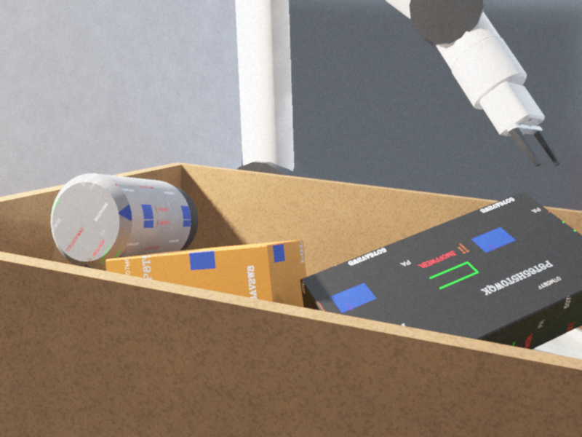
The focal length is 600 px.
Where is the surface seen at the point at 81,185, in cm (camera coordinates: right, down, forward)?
(-14.4, -2.3, 41.0)

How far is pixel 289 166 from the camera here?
30.53 inches

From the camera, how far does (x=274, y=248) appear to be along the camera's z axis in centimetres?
36.9

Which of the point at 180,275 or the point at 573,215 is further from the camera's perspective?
the point at 573,215

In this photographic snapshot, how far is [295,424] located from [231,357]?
0.042m

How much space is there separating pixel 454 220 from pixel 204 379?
20.5 cm

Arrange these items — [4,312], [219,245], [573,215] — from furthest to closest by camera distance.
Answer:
[219,245] → [573,215] → [4,312]

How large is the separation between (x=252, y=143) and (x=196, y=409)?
51.0cm

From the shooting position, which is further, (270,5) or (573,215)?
(270,5)

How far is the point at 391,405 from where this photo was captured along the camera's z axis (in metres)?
0.256

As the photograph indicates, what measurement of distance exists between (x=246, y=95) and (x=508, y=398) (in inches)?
22.90

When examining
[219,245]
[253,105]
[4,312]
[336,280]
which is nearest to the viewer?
[4,312]

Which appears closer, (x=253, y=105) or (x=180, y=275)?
(x=180, y=275)

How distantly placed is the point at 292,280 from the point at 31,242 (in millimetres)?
225

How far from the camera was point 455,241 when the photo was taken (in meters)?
0.384

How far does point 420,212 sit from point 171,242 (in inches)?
11.02

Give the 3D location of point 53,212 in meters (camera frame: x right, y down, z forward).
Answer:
(-0.166, -0.004, 0.417)

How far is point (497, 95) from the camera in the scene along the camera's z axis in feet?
2.266

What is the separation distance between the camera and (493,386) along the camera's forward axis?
0.789 feet

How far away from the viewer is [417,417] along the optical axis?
0.253 meters

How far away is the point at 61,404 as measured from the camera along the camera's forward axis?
312 millimetres

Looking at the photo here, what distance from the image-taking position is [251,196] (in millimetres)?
680

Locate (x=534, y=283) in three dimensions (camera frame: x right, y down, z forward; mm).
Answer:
(142, 38, 349)
